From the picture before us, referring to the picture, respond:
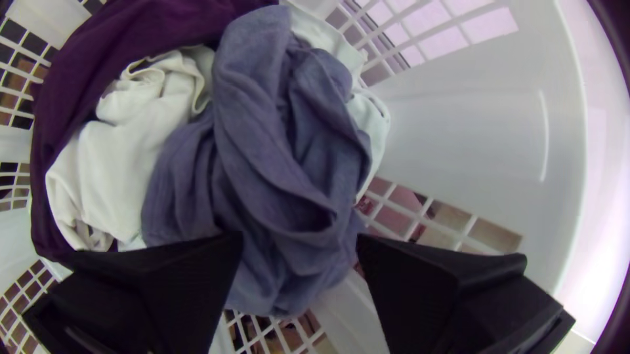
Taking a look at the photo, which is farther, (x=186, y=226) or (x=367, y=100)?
(x=367, y=100)

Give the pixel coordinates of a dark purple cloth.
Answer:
(98, 59)

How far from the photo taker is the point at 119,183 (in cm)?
11.2

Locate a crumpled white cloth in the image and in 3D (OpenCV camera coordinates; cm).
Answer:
(121, 154), at (-11.2, -1.7, 11.0)

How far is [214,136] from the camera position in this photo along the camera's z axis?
0.124 metres

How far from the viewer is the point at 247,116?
0.115 metres

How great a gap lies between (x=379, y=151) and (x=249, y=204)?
0.133 meters

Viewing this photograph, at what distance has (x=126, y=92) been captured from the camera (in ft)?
0.365

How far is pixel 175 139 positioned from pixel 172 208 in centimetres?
4.1

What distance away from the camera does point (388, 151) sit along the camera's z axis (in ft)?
0.646

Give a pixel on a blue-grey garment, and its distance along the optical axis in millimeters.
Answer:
[263,151], 112 millimeters

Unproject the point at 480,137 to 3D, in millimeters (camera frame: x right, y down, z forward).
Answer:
(127, -31, 120)

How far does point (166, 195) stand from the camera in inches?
4.61

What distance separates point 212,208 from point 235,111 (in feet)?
0.178

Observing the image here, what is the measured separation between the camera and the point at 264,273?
0.122m

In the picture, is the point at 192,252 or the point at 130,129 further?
the point at 130,129

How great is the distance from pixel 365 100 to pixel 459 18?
11.4 centimetres

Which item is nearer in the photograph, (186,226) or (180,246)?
(180,246)

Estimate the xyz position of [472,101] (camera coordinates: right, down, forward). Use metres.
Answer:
(0.124, -0.057, 0.120)

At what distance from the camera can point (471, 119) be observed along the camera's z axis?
12.4cm
